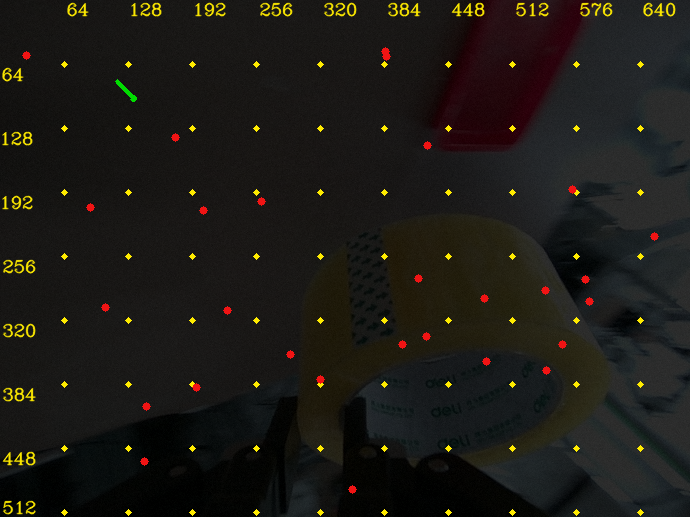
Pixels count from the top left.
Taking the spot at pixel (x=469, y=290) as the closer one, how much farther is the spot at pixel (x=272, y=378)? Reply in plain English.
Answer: By about 79.5 cm.
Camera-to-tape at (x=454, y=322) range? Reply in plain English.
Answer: It's roughly 11.3 cm from the lens.
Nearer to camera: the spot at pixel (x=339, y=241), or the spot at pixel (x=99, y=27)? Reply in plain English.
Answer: The spot at pixel (x=99, y=27) is nearer the lens.
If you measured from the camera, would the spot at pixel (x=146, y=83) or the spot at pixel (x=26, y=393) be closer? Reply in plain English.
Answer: It looks like the spot at pixel (x=146, y=83) is nearer.
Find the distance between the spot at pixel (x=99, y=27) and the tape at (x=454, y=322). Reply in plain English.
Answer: roughly 40.4 cm
